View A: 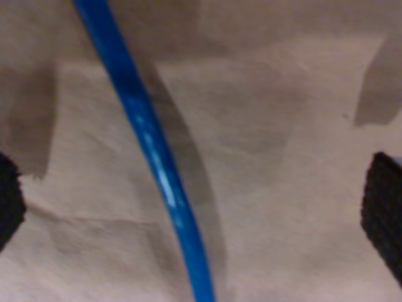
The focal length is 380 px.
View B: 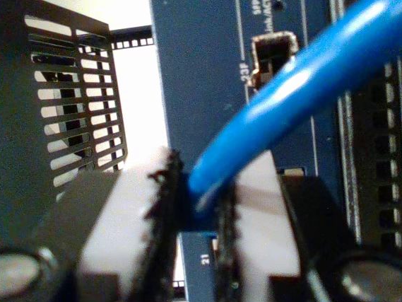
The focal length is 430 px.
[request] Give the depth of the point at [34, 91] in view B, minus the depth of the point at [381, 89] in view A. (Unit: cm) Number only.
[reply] 25
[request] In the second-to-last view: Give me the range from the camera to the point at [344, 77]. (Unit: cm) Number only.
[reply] 10
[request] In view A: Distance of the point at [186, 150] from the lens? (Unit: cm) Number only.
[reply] 11
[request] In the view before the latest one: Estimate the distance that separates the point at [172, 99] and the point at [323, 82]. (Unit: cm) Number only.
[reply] 4
